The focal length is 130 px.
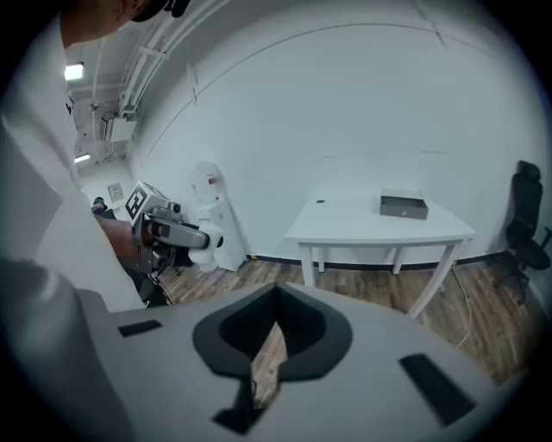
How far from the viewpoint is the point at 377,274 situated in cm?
99.8

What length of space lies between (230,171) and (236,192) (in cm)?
21.3

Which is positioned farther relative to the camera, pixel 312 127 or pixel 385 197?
pixel 312 127

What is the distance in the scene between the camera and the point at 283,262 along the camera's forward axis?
4.540 ft

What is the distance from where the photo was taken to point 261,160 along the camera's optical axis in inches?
39.73

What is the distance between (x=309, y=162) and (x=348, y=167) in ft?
0.918

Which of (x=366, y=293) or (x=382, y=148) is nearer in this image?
(x=382, y=148)

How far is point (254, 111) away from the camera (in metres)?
0.862

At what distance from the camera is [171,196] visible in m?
1.663

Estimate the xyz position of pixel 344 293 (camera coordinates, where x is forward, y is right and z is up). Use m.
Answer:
(0.941, 0.569, -0.613)

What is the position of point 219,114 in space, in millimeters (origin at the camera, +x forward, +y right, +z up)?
(954, -530, 979)

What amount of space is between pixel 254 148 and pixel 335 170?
0.660 m

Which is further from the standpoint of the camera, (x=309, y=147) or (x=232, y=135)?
(x=232, y=135)

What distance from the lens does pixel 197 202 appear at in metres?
1.172

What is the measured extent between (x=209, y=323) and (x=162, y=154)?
7.719 ft

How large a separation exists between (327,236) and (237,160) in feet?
3.297

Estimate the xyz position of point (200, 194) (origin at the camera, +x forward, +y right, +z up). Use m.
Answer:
(1.125, -0.725, 0.242)

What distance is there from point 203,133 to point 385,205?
163.3 centimetres

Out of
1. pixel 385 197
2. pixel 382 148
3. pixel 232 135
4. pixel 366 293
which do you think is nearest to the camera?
pixel 385 197

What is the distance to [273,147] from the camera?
36.82 inches

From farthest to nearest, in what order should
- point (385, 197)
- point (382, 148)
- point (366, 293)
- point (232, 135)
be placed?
point (232, 135), point (366, 293), point (382, 148), point (385, 197)

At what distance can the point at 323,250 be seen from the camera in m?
1.145

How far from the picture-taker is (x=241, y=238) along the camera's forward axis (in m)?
1.428
